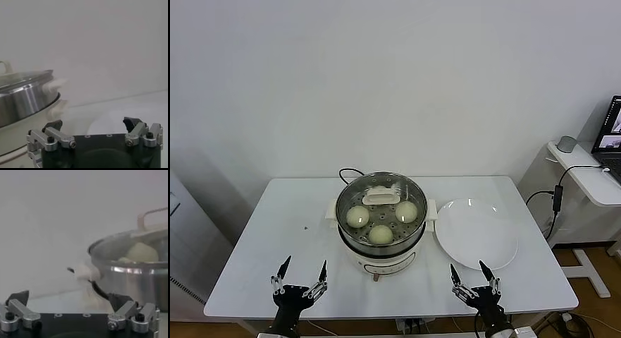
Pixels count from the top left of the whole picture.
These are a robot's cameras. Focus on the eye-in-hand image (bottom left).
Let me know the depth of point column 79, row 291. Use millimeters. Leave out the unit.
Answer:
737
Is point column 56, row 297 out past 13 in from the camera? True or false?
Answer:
True.
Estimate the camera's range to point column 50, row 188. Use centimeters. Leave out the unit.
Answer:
63.9
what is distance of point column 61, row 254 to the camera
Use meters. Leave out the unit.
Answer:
0.708
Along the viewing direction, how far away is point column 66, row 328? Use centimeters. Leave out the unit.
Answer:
15.2
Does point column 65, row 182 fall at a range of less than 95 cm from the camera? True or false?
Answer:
True.
